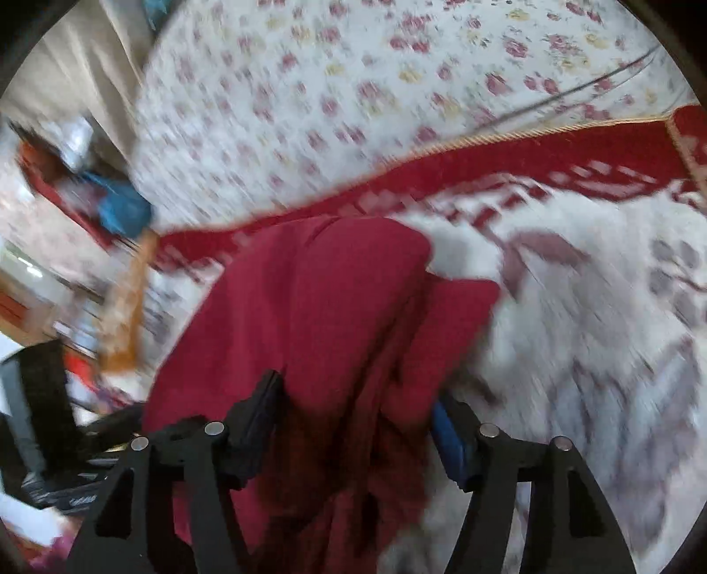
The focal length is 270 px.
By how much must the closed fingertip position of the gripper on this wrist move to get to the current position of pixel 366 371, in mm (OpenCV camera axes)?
(6, -8, -17)

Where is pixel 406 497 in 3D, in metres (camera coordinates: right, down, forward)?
(0.028, 0.092, 0.103)

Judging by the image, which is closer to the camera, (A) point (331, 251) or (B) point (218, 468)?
(B) point (218, 468)

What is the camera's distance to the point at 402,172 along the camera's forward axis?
30.2 centimetres

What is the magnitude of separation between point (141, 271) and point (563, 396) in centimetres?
76.5

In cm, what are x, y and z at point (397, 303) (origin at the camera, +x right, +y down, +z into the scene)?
(2.2, 0.0, 12.2)

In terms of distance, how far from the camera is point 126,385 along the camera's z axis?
43.7cm

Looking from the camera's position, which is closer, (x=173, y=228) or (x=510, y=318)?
(x=510, y=318)

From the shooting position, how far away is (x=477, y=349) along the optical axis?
0.15 m

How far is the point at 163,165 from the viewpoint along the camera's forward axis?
54.7cm

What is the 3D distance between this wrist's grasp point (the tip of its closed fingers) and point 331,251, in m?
0.07

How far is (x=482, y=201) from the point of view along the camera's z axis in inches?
8.16

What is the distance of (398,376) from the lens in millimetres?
114

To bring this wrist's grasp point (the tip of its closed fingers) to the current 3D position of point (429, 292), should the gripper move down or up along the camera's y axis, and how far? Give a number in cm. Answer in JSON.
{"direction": "up", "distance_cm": 4.3}

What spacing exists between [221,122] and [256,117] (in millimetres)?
112

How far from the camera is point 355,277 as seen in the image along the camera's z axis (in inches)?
5.00

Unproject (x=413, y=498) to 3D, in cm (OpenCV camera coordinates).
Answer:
(3.1, 9.4, 10.4)

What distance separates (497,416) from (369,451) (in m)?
0.07

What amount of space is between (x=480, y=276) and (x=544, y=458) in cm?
13.4

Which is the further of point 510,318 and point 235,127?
point 235,127

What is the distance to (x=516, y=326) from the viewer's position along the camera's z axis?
0.14 metres

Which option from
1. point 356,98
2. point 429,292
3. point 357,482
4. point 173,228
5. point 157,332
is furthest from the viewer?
point 173,228

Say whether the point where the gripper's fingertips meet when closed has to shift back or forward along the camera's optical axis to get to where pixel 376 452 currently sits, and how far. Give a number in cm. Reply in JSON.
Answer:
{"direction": "back", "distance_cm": 2.2}

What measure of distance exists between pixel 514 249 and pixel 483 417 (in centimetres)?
11.7

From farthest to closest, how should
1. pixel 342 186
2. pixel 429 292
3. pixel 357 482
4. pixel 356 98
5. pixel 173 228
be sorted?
pixel 173 228
pixel 342 186
pixel 356 98
pixel 429 292
pixel 357 482

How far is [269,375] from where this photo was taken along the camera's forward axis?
111 mm

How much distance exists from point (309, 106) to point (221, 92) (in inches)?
8.70
